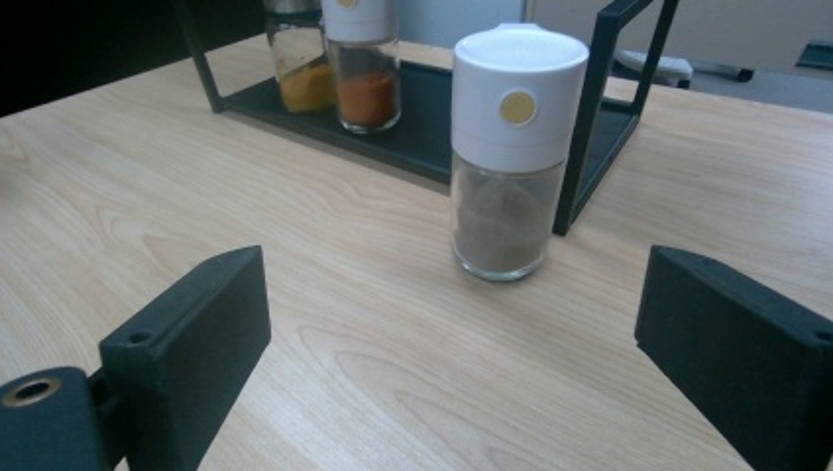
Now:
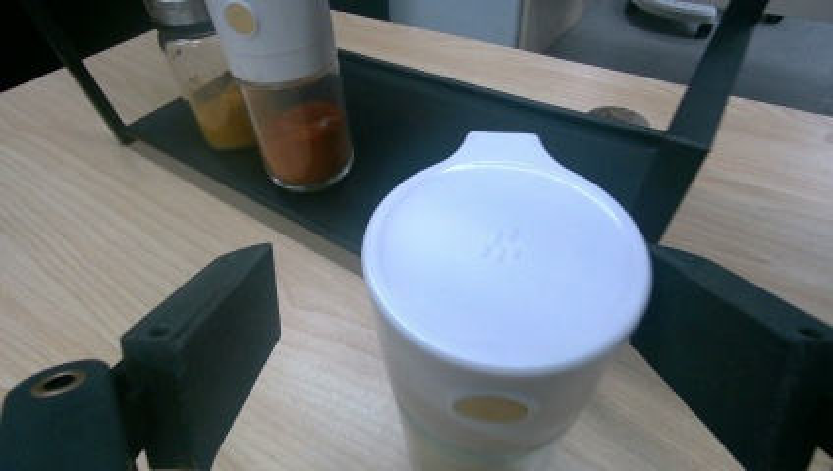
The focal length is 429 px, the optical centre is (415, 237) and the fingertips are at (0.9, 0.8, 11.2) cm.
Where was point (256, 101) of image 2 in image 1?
[342, 58]
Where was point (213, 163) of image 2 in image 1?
[292, 118]
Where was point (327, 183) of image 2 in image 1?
[382, 127]
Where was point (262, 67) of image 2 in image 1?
[353, 30]
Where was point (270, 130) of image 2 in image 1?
[347, 81]
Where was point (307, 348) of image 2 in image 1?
[376, 217]
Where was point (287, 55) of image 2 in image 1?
[370, 23]
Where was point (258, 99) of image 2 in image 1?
[343, 57]
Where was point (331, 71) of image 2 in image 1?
[395, 40]
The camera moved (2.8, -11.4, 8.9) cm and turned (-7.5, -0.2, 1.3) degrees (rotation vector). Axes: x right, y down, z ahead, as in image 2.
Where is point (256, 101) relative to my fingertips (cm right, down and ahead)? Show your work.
In image 1: (342, 58)
Lens distortion: small
Without the rotation = (342, 58) rotated by (7.5, 0.2, -1.3) degrees = (334, -10)
Parallax in y = -10 − 101 = -111 px
Pixels from centre = -10 − 237 = -247 px
Depth = (focal length × move down − pixels from centre × move ahead) ÷ parallax = (429 × (-11.4) − (-247) × 8.9) ÷ (-111) = (-4890.6 − (-2198.3)) ÷ (-111) = -2692.3 ÷ (-111) = 24.3 cm
Right of the camera = (x − centre x) × depth ÷ focal length = (256 − 415) × 24.3 ÷ 429 = -9.0 cm
Down from the camera = (y − centre y) × depth ÷ focal length = (101 − 237) × 24.3 ÷ 429 = -7.7 cm
From the fingertips = (right, down, depth) − fingertips = (-9.0, -7.7, 24.3) − (0.9, 0.8, 11.2) = (-9.9, -8.5, 13.1) cm
Between the fingers? no
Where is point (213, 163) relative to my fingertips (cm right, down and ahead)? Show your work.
In image 1: (292, 118)
Lens distortion: small
Without the rotation = (292, 118) rotated by (7.5, 0.2, -1.3) degrees = (285, 58)
Parallax in y = 58 − 163 = -105 px
Pixels from centre = 58 − 237 = -179 px
Depth = (focal length × move down − pixels from centre × move ahead) ÷ parallax = (429 × (-11.4) − (-179) × 8.9) ÷ (-105) = (-4890.6 − (-1593.1)) ÷ (-105) = -3297.5 ÷ (-105) = 31.4 cm
Right of the camera = (x − centre x) × depth ÷ focal length = (213 − 415) × 31.4 ÷ 429 = -14.8 cm
Down from the camera = (y − centre y) × depth ÷ focal length = (163 − 237) × 31.4 ÷ 429 = -5.4 cm
From the fingertips = (right, down, depth) − fingertips = (-14.8, -5.4, 31.4) − (0.9, 0.8, 11.2) = (-15.7, -6.2, 20.2) cm
Between the fingers? no
